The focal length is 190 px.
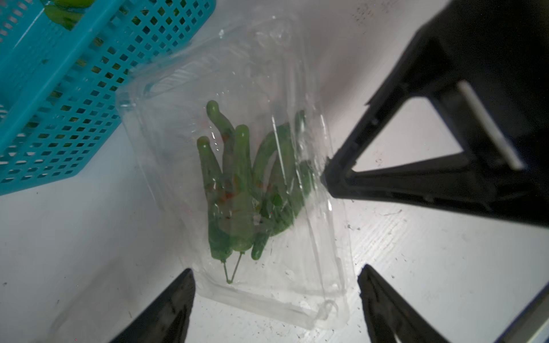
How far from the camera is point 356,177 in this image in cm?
9.1

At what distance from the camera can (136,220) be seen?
0.230m

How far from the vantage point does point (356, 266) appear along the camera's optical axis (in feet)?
0.643

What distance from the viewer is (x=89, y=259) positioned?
0.778ft

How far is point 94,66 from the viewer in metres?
0.161

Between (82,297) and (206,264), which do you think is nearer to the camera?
(206,264)

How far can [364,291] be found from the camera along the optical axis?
0.089 metres

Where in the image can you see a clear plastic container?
[246,166]

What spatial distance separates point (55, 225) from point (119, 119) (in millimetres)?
158

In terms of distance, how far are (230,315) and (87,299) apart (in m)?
0.182

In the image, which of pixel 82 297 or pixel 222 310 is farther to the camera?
pixel 82 297

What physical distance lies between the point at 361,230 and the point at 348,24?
20.3cm

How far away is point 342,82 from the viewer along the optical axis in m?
0.203

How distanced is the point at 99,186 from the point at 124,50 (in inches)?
6.31

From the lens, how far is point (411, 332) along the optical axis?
0.060m

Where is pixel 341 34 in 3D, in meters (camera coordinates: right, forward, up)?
(0.073, 0.205, 0.134)

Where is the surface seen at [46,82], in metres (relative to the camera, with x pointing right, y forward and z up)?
(-0.158, 0.132, 0.056)

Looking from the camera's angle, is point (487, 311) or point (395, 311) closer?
point (395, 311)
